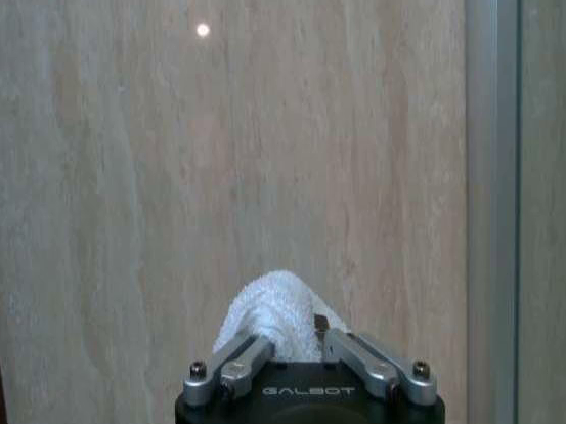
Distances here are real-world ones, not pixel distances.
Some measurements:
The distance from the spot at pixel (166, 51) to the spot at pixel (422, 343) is 0.356 m.
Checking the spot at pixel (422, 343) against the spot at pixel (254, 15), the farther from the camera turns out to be the spot at pixel (422, 343).
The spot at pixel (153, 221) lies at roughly 0.325 m from the camera.
